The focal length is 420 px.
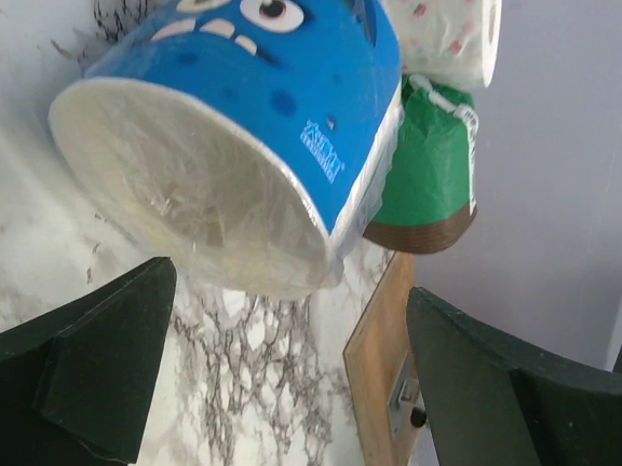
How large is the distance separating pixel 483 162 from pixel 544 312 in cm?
24.7

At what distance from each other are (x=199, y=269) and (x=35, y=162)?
0.07 metres

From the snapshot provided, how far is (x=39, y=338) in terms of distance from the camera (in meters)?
0.08

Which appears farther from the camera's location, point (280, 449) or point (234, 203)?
point (280, 449)

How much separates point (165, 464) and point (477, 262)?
50.7 centimetres

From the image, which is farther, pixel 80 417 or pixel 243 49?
pixel 243 49

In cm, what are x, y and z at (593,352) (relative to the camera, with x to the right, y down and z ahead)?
(40.7, 17.2, 60.5)

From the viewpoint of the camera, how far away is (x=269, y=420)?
1.086 feet

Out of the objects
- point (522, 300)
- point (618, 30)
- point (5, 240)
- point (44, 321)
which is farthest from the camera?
point (522, 300)

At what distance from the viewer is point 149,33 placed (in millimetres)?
134

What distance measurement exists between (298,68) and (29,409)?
0.11 meters

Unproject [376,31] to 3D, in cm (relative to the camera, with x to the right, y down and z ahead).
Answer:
(2.5, -7.7, 16.2)

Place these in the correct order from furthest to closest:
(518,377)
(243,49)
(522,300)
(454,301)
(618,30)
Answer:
(454,301) > (522,300) > (618,30) > (243,49) > (518,377)

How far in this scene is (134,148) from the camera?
0.13 metres

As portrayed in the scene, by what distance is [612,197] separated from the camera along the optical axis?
0.49 m

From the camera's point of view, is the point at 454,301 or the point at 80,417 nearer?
the point at 80,417

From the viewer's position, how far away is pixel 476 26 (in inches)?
12.84

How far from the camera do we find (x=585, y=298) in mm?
568

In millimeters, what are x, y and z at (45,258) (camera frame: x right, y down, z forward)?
(-105, 10, 164)

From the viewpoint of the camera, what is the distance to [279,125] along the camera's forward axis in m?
0.12

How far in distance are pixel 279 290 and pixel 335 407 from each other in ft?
1.08

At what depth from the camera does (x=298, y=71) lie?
13.1cm

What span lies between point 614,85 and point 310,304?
379 mm
